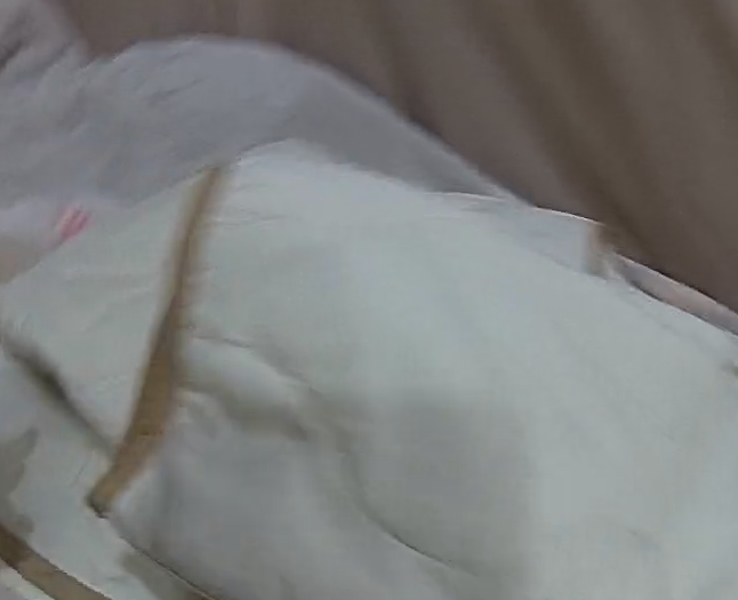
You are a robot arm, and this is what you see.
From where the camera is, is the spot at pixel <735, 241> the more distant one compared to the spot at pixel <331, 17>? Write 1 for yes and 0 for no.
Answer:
0
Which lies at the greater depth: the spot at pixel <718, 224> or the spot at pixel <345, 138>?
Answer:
the spot at pixel <345, 138>
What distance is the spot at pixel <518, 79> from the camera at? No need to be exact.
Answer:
35 cm
